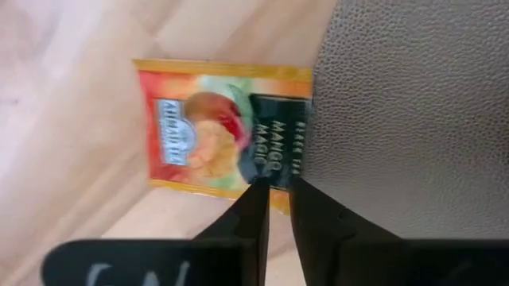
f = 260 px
Question: By how much, and which way, is the orange-yellow Ahmad tea sachet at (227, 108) off to the side of the gripper in mm? Use a full sentence.
Answer: Taken left-right from the claw, the orange-yellow Ahmad tea sachet is located 22 mm left.

Question: How far is the orange-yellow Ahmad tea sachet beyond where the jaws currently end, along the gripper axis in mm? Use a full sentence.
Answer: The approach-axis offset between the TCP and the orange-yellow Ahmad tea sachet is 8 mm.

